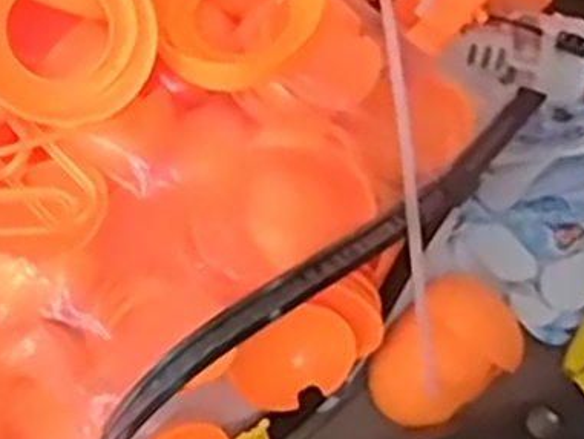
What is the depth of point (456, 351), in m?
0.327
